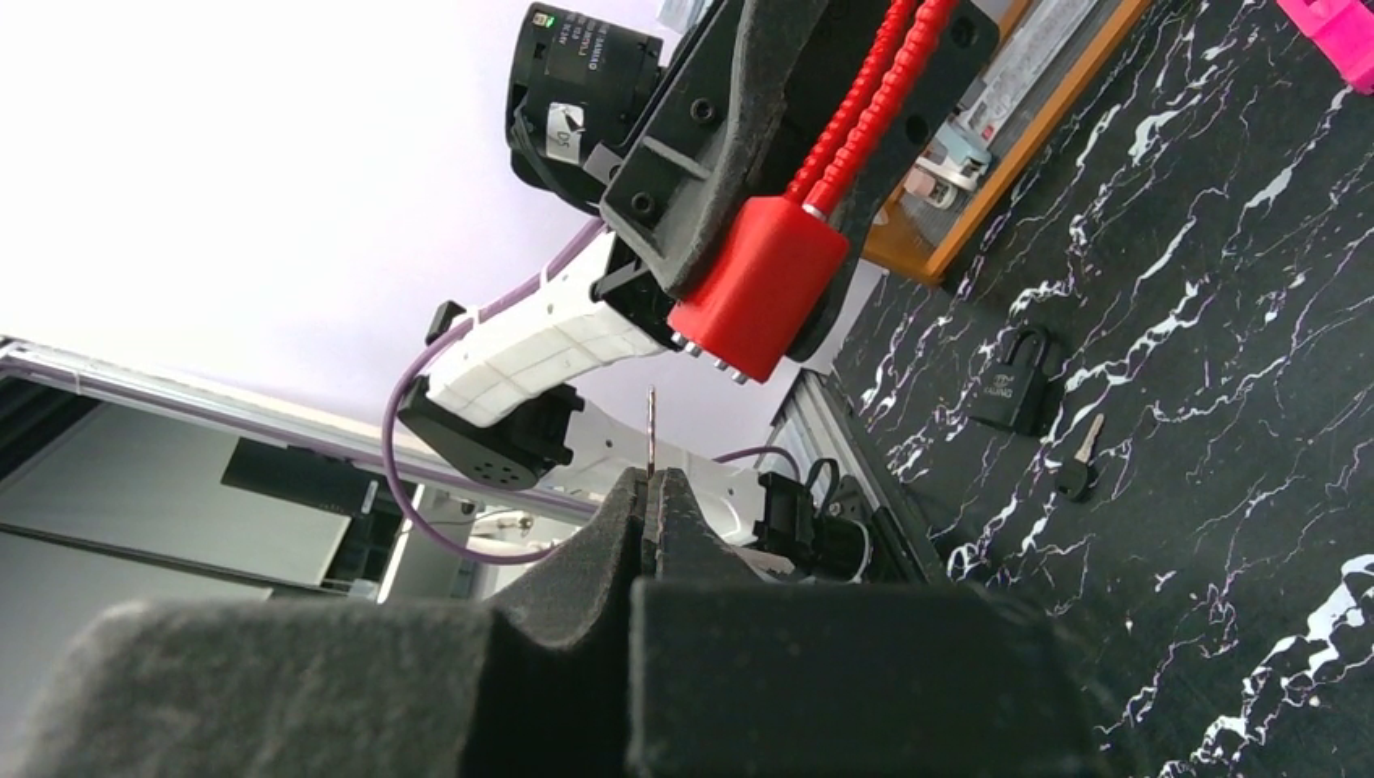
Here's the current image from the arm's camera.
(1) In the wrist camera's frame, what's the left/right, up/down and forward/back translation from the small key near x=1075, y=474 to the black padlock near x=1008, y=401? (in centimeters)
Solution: 2.2 cm to the left; 5.0 cm up; 5.5 cm forward
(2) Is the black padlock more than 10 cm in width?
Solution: no
